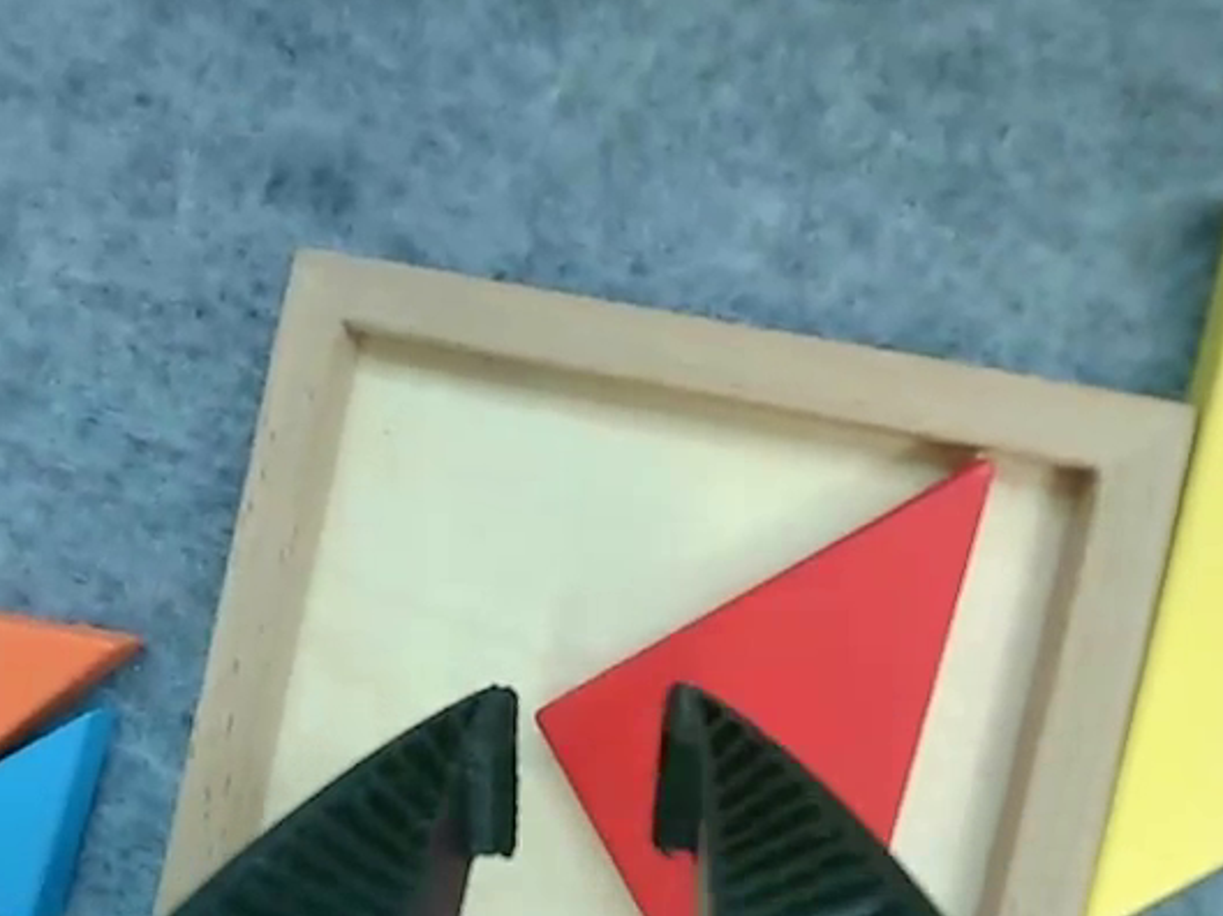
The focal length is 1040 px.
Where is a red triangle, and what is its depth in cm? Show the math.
Position in the image: (814, 665)
Endpoints: (757, 586), (894, 830)
Size in the image = sqrt((894 - 757)**2 + (830 - 586)**2) = 280 px
Actual size ~ 3.6 cm
Distance = focal length * actual size / size in the image = 1040 * 3.6 / 280 = 13.4 cm
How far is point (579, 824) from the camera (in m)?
0.15
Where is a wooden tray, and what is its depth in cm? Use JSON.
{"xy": [745, 368], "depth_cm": 13.9}
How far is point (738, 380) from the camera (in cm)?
13.9
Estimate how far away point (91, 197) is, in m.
0.17
